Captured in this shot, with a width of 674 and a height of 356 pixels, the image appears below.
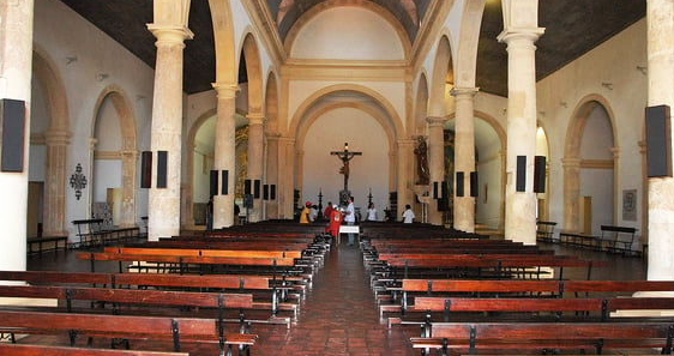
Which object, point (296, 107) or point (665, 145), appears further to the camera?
point (296, 107)

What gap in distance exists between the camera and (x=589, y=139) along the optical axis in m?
20.3

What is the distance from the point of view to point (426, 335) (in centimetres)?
468

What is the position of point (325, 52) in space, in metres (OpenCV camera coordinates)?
(-0.54, -6.00, 27.71)

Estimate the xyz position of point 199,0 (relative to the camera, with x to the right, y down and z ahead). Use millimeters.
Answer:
(-3969, -5131, 16844)

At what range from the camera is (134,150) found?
20021 millimetres

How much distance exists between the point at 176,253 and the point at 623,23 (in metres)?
14.1

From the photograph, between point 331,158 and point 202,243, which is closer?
point 202,243

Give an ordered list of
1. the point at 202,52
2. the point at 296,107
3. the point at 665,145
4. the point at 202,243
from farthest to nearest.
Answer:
the point at 296,107 > the point at 202,52 > the point at 202,243 > the point at 665,145

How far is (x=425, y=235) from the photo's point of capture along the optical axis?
13.0 metres

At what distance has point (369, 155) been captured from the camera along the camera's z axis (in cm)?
3201

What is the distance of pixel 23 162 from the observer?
240 inches

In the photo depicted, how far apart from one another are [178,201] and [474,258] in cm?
600

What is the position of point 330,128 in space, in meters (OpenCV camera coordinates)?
(-0.36, -2.71, 32.09)

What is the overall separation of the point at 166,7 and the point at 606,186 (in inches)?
639

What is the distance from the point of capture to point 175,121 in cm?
1101

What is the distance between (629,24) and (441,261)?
1210 cm

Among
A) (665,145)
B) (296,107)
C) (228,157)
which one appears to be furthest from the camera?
(296,107)

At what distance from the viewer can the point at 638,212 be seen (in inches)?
640

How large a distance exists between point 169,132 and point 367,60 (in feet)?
58.7

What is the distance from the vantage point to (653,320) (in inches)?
213

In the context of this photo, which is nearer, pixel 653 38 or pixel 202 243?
pixel 653 38

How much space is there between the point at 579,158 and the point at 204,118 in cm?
1588
